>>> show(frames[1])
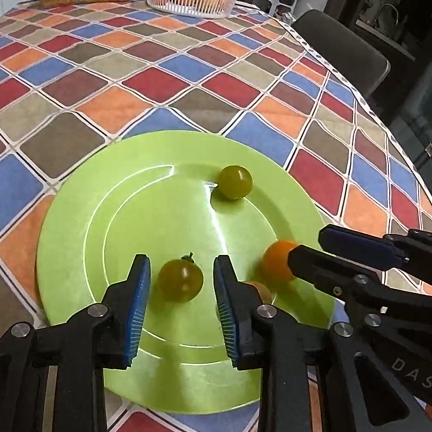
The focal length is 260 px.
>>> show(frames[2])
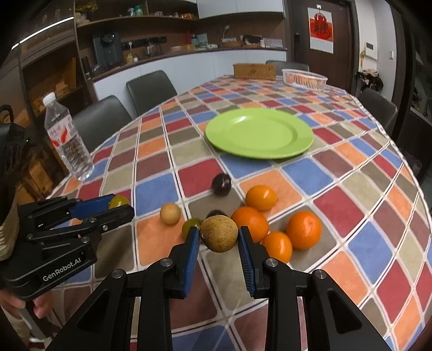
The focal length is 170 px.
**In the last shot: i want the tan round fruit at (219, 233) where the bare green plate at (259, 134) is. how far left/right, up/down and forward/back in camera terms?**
Right: 8.4 cm, up: 13.9 cm and forward: 21.6 cm.

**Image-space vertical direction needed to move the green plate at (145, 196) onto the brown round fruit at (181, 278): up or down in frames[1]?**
Down.

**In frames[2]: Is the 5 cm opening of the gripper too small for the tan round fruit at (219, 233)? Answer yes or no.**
No.

